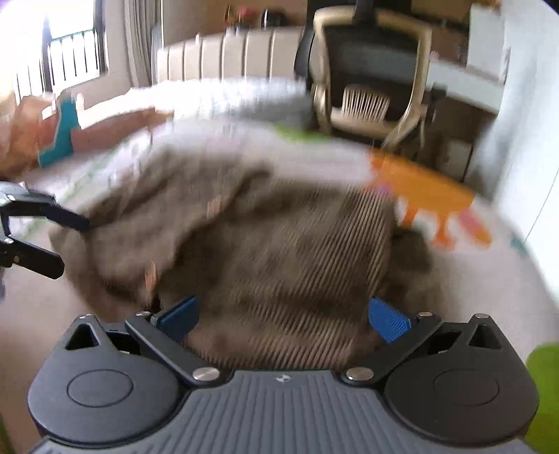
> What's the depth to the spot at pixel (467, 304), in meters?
Approx. 0.18 m
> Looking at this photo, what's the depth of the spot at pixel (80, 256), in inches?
Approx. 9 in
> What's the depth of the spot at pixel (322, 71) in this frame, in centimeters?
Approx. 93 cm
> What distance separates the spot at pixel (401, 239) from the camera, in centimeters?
Approx. 23 cm
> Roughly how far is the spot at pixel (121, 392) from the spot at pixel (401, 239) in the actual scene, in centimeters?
Approx. 24 cm
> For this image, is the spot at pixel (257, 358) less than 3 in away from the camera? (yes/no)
No
